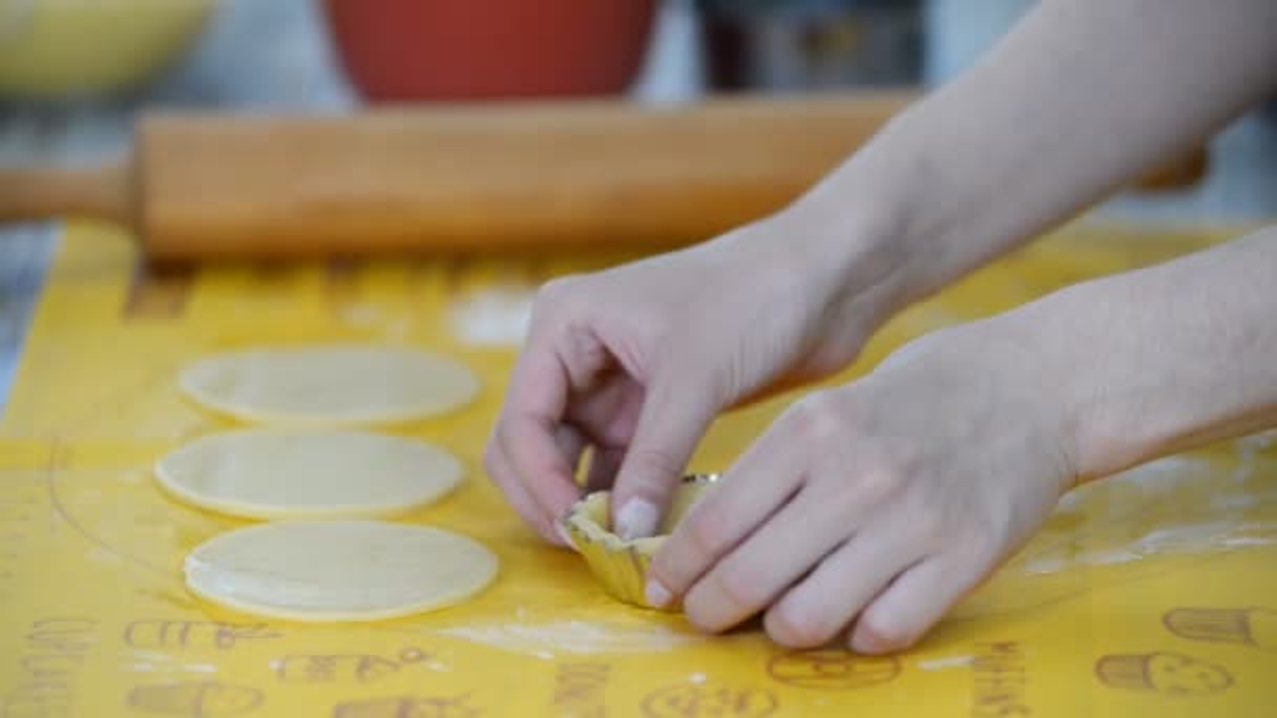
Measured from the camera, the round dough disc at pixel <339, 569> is 0.925 meters away.
